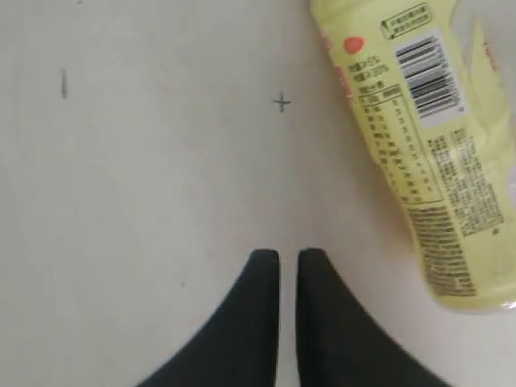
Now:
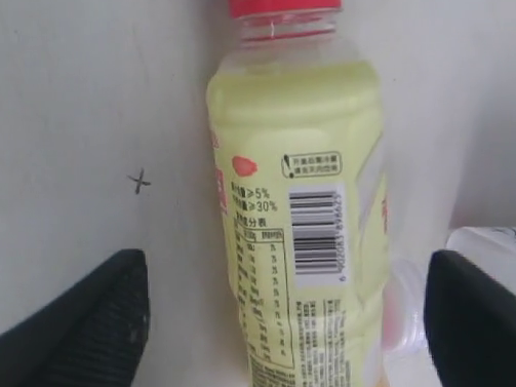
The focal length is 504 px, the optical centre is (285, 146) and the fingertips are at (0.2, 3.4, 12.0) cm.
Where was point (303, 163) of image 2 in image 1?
[398, 22]
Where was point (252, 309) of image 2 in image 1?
[394, 161]
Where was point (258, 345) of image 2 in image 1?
[408, 193]
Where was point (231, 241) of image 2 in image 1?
[362, 119]
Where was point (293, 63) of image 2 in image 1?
out of view
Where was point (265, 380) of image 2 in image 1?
[423, 222]
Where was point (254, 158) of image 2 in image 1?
[359, 33]
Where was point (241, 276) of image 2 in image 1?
[378, 141]
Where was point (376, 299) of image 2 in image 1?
[502, 126]
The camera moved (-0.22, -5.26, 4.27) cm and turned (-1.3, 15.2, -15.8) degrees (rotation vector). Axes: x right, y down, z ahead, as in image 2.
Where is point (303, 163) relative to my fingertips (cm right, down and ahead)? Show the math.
Match in image 1: (398, 22)
Lens distortion: small
Without the rotation = (398, 22) rotated by (1.3, -15.2, 15.8) degrees = (294, 31)
Disparity in y = 31 - 163 = -132 px
Pixels from centre = 31 - 146 = -115 px
Depth = (focal length × move down - pixels from centre × move ahead) / disparity = (504 × (-5.26) - (-115) × 4.27) / (-132) = (-2651.04 - (-491.05)) / (-132) = -2159.99 / (-132) = 16.4 cm
Right of the camera = (x - centre x) × depth / focal length = (303 - 285) × 16.4 / 504 = 0.6 cm
Down from the camera = (y - centre y) × depth / focal length = (163 - 146) × 16.4 / 504 = 0.6 cm
From the fingertips = (right, down, depth) - fingertips = (0.6, 0.6, 16.4) - (0.2, 3.4, 12.0) = (0.4, -2.8, 4.4) cm
Between the fingers? no
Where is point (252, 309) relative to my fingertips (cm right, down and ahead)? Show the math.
Match in image 1: (394, 161)
Lens distortion: small
Without the rotation = (394, 161) rotated by (1.3, -15.2, 15.8) degrees = (254, 160)
Disparity in y = 160 - 309 = -149 px
Pixels from centre = 160 - 146 = 14 px
Depth = (focal length × move down - pixels from centre × move ahead) / disparity = (504 × (-5.26) - 14 × 4.27) / (-149) = (-2651.04 - 59.78) / (-149) = -2710.82 / (-149) = 18.2 cm
Right of the camera = (x - centre x) × depth / focal length = (252 - 285) × 18.2 / 504 = -1.2 cm
Down from the camera = (y - centre y) × depth / focal length = (309 - 146) × 18.2 / 504 = 5.9 cm
From the fingertips = (right, down, depth) - fingertips = (-1.2, 5.9, 18.2) - (0.2, 3.4, 12.0) = (-1.4, 2.5, 6.2) cm
Between the fingers? no
